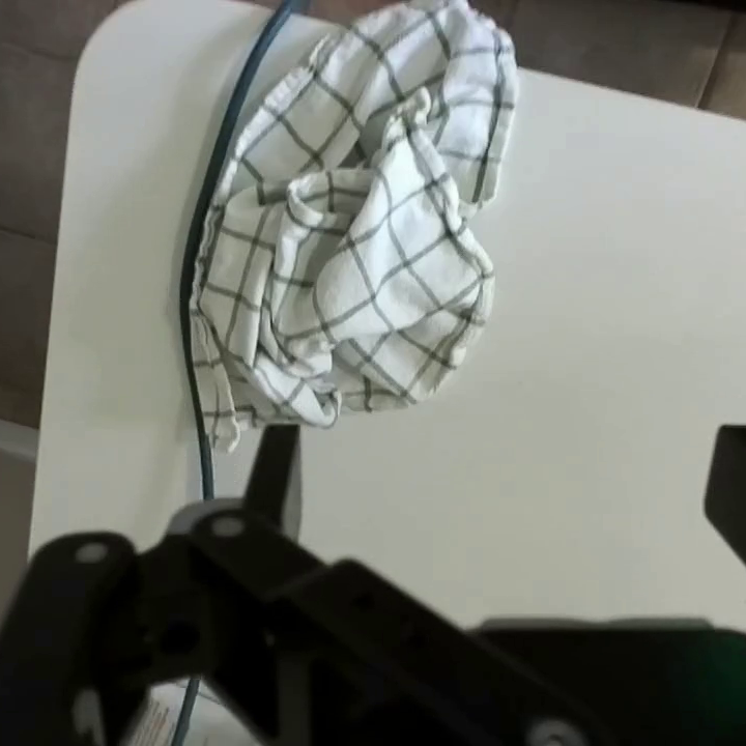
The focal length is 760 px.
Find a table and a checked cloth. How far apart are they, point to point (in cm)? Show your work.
Table: at (723, 310), depth ~ 50.4 cm
Checked cloth: at (361, 249), depth ~ 46.6 cm
Difference across the image ~ 24.3 cm
Depth difference = 50.4 - 46.6 = 3.8 cm
Straight-line distance = sqrt(difference across the image**2 + depth difference**2) = sqrt(24.3**2 + 3.8**2) = 24.6 cm
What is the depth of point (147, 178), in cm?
53.7
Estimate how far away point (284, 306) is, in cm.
49.3
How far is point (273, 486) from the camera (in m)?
0.131
